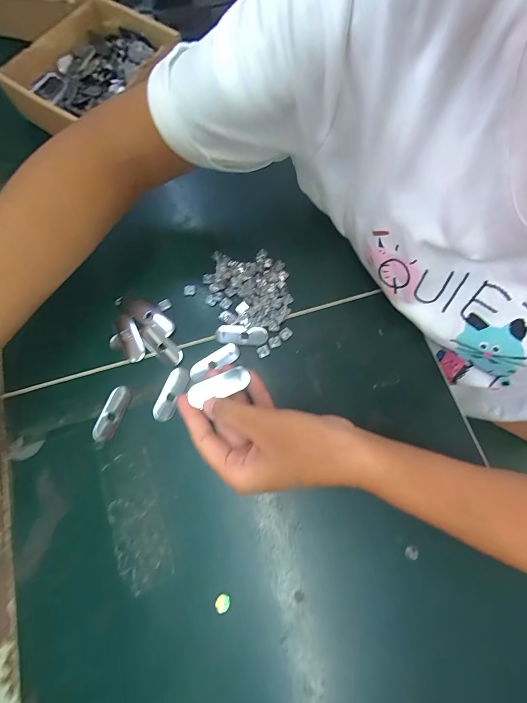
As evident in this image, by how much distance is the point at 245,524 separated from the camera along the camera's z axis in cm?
27.4

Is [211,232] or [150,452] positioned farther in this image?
[211,232]

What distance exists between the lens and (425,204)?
0.730ft

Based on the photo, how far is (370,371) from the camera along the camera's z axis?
31.2 cm

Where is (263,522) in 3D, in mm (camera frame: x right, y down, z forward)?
(0, 142, 275)

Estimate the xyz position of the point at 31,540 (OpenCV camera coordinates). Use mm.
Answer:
(-190, 155, 271)

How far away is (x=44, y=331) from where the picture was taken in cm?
33.9

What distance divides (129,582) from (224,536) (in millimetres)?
81

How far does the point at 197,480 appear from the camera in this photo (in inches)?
11.23

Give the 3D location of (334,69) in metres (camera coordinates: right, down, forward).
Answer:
(0.042, -0.166, 0.195)

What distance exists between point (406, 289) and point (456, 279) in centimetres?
3.7

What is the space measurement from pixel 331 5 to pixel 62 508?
386 millimetres

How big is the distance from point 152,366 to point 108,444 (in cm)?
7.8

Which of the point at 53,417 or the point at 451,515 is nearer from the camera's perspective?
the point at 451,515

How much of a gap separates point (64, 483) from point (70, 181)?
242 millimetres

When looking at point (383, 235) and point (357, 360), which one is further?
point (357, 360)

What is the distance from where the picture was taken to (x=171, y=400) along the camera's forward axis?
0.997 ft

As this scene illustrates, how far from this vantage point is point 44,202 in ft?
0.774

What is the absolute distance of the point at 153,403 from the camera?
0.301 m

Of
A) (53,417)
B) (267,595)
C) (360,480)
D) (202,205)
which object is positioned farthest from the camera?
(202,205)

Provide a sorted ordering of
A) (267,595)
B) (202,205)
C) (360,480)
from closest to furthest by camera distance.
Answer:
(360,480)
(267,595)
(202,205)

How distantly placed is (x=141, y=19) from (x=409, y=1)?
1.289 ft

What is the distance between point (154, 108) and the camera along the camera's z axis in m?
0.232
